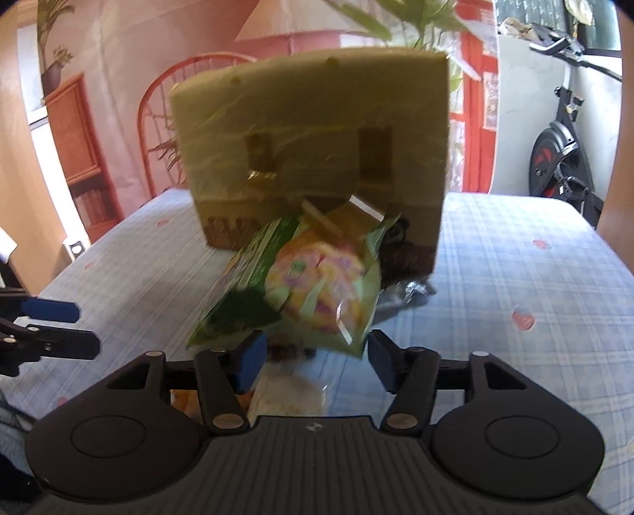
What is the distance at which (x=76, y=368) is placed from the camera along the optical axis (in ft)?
0.752

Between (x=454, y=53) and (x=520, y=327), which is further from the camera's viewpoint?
(x=454, y=53)

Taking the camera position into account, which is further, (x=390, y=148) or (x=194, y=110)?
(x=194, y=110)

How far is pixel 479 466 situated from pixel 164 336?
0.295 metres

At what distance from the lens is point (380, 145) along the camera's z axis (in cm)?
23.2

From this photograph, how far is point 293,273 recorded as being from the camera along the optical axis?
19.3cm

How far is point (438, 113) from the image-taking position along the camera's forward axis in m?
0.200

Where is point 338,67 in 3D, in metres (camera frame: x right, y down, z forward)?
(0.020, -0.158, 0.200)

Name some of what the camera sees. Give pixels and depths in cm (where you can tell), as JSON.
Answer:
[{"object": "box", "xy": [313, 147], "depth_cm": 25.1}, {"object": "dark wrapper", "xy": [414, 292], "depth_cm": 27.2}, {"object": "green bag", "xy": [301, 285], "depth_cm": 18.6}, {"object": "exercise bike", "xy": [563, 151]}]

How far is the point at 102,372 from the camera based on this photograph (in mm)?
227

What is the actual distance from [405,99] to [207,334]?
0.246m

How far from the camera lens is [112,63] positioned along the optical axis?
1.558 ft

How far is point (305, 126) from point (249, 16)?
0.477 metres

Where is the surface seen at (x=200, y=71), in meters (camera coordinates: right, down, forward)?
(-0.256, -0.432, 0.524)

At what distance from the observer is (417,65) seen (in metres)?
0.182

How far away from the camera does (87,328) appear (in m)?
0.281

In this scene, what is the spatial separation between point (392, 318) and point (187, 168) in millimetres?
283

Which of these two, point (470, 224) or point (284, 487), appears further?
point (470, 224)
